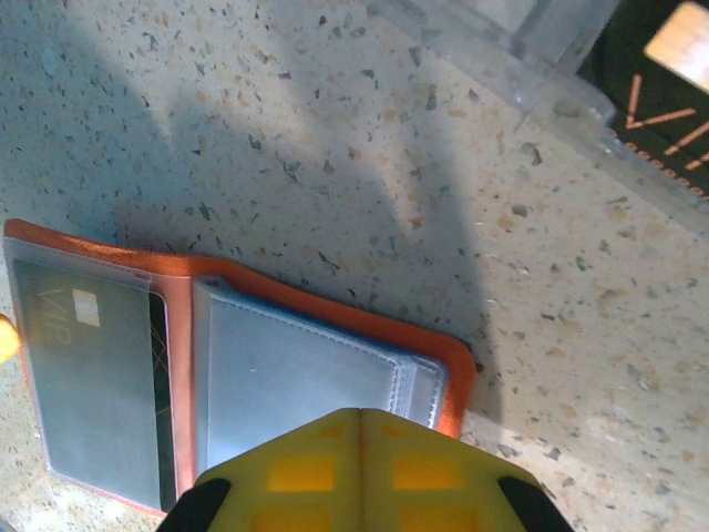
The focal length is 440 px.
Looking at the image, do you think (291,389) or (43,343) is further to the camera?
(43,343)

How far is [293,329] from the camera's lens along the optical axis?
0.340ft

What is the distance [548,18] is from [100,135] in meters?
0.125

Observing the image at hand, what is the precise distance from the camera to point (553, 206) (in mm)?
80

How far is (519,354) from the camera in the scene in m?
0.090

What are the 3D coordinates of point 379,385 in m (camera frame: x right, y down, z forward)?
(0.005, 0.026, 0.098)

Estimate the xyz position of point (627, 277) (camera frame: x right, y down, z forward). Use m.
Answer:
(0.049, 0.001, 0.077)

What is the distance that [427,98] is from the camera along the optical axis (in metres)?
0.084

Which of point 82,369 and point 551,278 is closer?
point 551,278

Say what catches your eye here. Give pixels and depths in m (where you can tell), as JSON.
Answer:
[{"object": "clear plastic rack", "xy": [532, 67]}, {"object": "grey-blue pocket", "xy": [299, 378], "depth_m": 0.106}]

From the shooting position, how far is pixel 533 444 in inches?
3.72

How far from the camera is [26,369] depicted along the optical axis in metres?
0.147

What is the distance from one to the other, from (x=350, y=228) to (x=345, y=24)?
42 mm

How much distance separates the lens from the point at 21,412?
216 millimetres

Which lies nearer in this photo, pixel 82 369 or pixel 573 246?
pixel 573 246

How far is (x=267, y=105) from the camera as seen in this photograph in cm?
10.1
